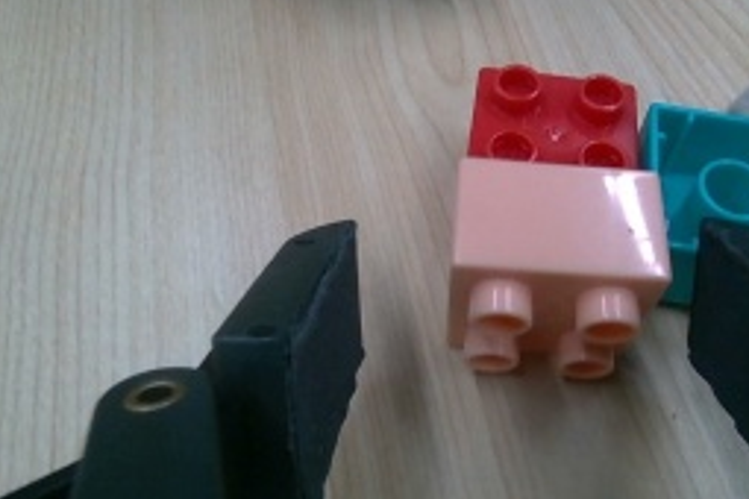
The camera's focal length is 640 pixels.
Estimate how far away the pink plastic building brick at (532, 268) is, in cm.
8.9
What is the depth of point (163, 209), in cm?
12.7
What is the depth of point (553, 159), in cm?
11.6
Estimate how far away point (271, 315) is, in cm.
6.8
